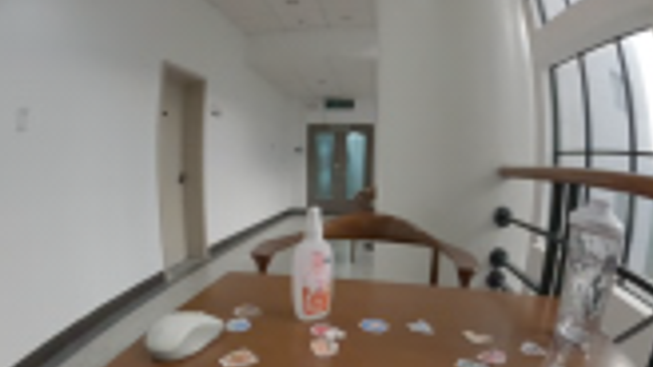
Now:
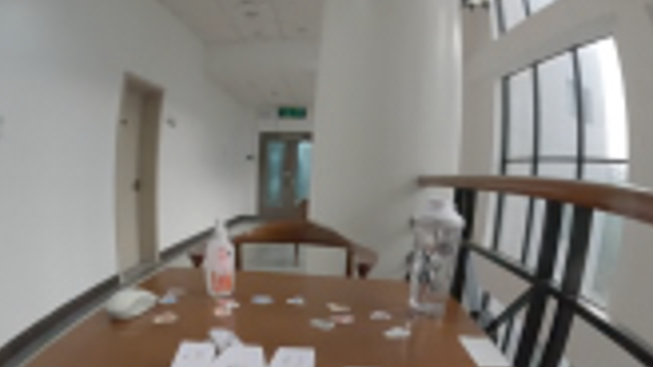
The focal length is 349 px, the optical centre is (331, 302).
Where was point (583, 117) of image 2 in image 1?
[633, 111]
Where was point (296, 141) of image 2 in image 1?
[345, 133]
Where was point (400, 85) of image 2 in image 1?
[473, 67]
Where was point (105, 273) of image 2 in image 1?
[150, 269]
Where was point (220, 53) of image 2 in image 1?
[263, 43]
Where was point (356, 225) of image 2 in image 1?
[433, 220]
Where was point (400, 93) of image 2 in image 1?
[474, 76]
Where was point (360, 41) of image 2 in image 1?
[425, 20]
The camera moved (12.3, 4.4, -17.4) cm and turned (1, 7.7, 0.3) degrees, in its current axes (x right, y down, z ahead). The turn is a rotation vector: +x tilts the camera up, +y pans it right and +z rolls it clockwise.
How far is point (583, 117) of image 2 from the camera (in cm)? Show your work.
In image 1: (633, 111)
Lens distortion: too large to triangulate
Estimated depth ≈ 332.0 cm
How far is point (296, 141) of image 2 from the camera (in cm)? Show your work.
In image 1: (345, 133)
Lens distortion: too large to triangulate
Estimated depth ≈ 677.3 cm
